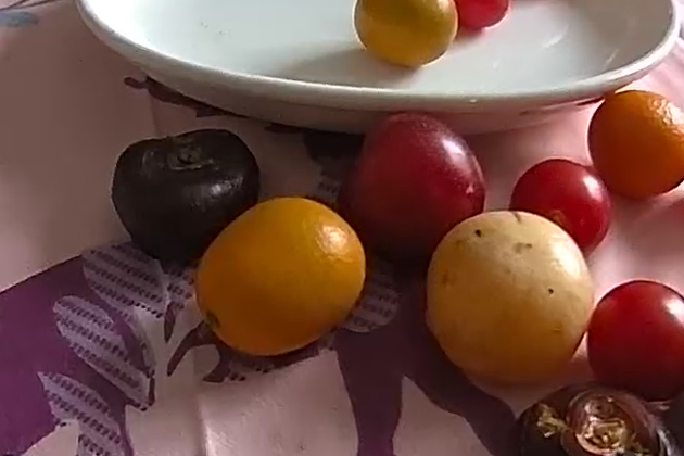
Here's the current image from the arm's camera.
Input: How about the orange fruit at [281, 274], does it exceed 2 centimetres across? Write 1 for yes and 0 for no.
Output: 1
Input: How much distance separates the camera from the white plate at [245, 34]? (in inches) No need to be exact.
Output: 10 inches
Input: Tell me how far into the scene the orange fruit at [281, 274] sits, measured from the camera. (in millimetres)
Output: 150 millimetres
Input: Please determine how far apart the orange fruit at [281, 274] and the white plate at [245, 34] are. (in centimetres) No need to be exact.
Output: 15 centimetres
